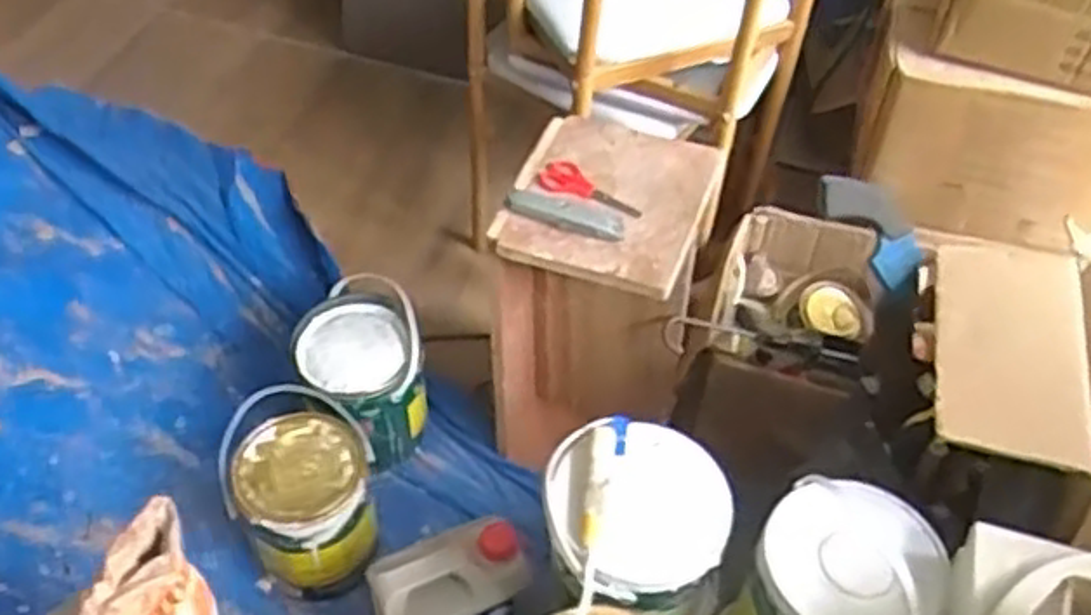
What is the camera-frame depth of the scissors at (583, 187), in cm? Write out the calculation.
Edge pixels: (536, 181), (641, 213)
Real span parallel to the image plane ≈ 13.5 cm
Apparent span = √((641 − 536)² + (213 − 181)²) = 110 px
Focal length ≈ 1060 px
Depth = focal length × real span / apparent span = 1060 × 13.5 / 110 = 130.1 cm
